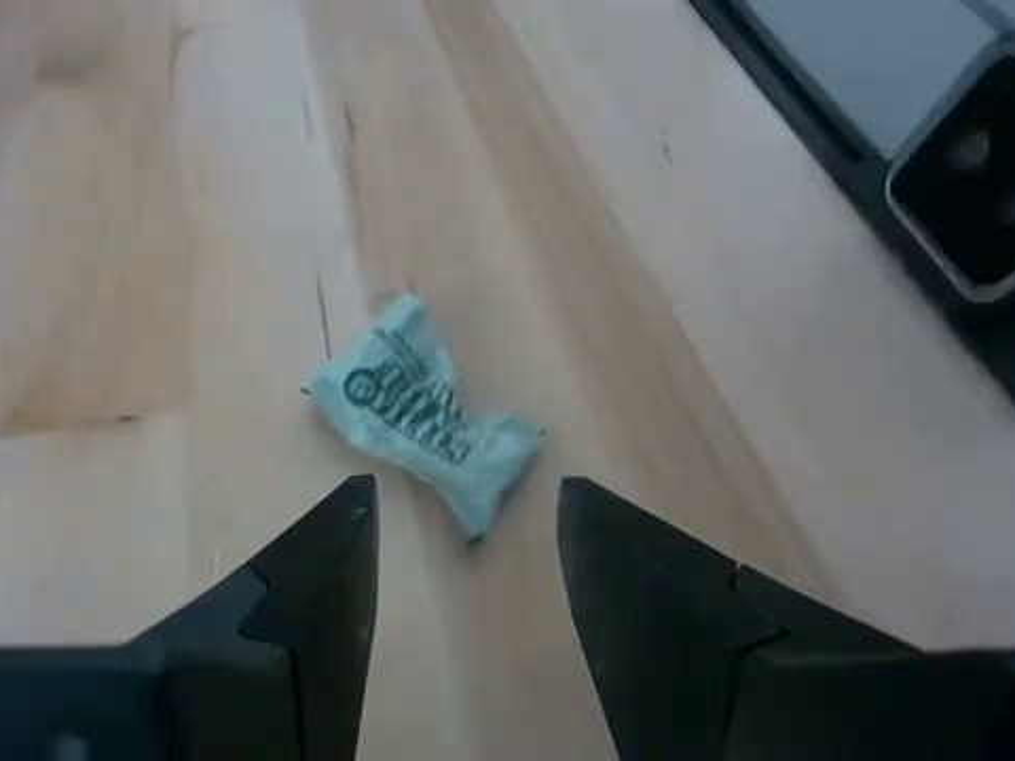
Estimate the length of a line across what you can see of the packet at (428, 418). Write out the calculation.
Actual size ≈ 4.5 cm
Edge pixels: (358, 344), (503, 498)
Apparent size = √((503 - 358)² + (498 - 344)²) = 212 px
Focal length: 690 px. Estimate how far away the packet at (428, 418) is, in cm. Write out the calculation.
Depth = focal length × actual size / apparent size = 690 × 4.5 / 212 = 14.6 cm
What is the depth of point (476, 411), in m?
0.155
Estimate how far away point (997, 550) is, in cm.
13.8
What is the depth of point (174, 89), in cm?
21.9
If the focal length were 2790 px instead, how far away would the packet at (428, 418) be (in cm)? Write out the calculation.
Depth = focal length × actual size / apparent size = 2790 × 4.5 / 212 = 59.2 cm
